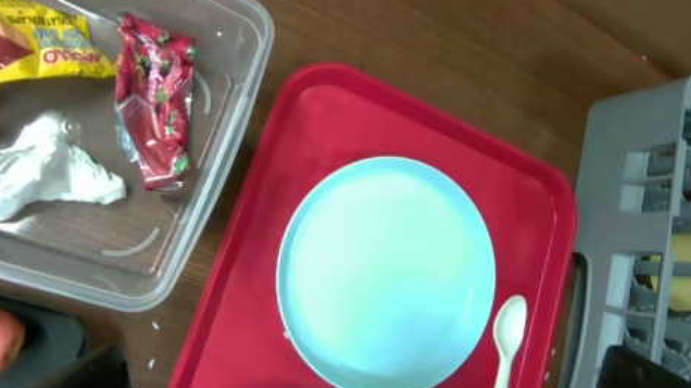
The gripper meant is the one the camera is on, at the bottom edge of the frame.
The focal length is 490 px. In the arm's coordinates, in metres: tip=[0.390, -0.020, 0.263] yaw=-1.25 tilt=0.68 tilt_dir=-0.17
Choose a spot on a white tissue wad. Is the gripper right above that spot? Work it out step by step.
White tissue wad: pixel (17, 170)
Going straight down, the gripper lands at: (226, 292)
Gap right in the image ≈ -0.131 m
Gap up in the image ≈ 0.075 m
Image right, in the arm's axes = (cos(yaw), sin(yaw)) = (cos(-1.25), sin(-1.25)) = (0.315, -0.949)
Image up, in the arm's axes = (-sin(yaw), cos(yaw)) = (0.949, 0.315)
Move = gap right × image right + gap up × image up = -0.131 × (0.315, -0.949) + 0.075 × (0.949, 0.315) = (0.030, 0.148) m
Goal = tip + move = (0.390, -0.020) + (0.030, 0.148) = (0.420, 0.128) m
Length of the move = √(0.030² + 0.148²) = 0.151 m
Lined up (within 0.02 m)? 0.151 ≥ 0.02, so no
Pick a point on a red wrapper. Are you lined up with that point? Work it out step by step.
Red wrapper: pixel (155, 96)
Going straight down, the gripper lands at: (226, 292)
Gap right in the image ≈ -0.056 m
Gap up in the image ≈ 0.132 m
Image right, in the arm's axes = (cos(yaw), sin(yaw)) = (cos(-1.25), sin(-1.25)) = (0.315, -0.949)
Image up, in the arm's axes = (-sin(yaw), cos(yaw)) = (0.949, 0.315)
Move = gap right × image right + gap up × image up = -0.056 × (0.315, -0.949) + 0.132 × (0.949, 0.315) = (0.108, 0.095) m
Goal = tip + move = (0.390, -0.020) + (0.108, 0.095) = (0.498, 0.075) m
Length of the move = √(0.108² + 0.095²) = 0.144 m
Lined up (within 0.02 m)? 0.144 ≥ 0.02, so no
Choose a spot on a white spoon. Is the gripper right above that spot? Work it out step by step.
White spoon: pixel (500, 379)
Going straight down, the gripper lands at: (226, 292)
Gap right in the image ≈ 0.231 m
Gap up in the image ≈ -0.076 m
Image right, in the arm's axes = (cos(yaw), sin(yaw)) = (cos(-1.25), sin(-1.25)) = (0.315, -0.949)
Image up, in the arm's axes = (-sin(yaw), cos(yaw)) = (0.949, 0.315)
Move = gap right × image right + gap up × image up = 0.231 × (0.315, -0.949) + (-0.076) × (0.949, 0.315) = (0.001, -0.243) m
Goal = tip + move = (0.390, -0.020) + (0.001, -0.243) = (0.391, -0.263) m
Length of the move = √(0.001² + (-0.243)²) = 0.243 m
Lined up (within 0.02 m)? 0.243 ≥ 0.02, so no
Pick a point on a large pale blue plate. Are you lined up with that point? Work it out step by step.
Large pale blue plate: pixel (385, 276)
Going straight down, the gripper lands at: (226, 292)
Gap right in the image ≈ 0.123 m
Gap up in the image ≈ 0.012 m
Image right, in the arm's axes = (cos(yaw), sin(yaw)) = (cos(-1.25), sin(-1.25)) = (0.315, -0.949)
Image up, in the arm's axes = (-sin(yaw), cos(yaw)) = (0.949, 0.315)
Move = gap right × image right + gap up × image up = 0.123 × (0.315, -0.949) + 0.012 × (0.949, 0.315) = (0.050, -0.113) m
Goal = tip + move = (0.390, -0.020) + (0.050, -0.113) = (0.440, -0.133) m
Length of the move = √(0.050² + (-0.113)²) = 0.124 m
Lined up (within 0.02 m)? 0.124 ≥ 0.02, so no
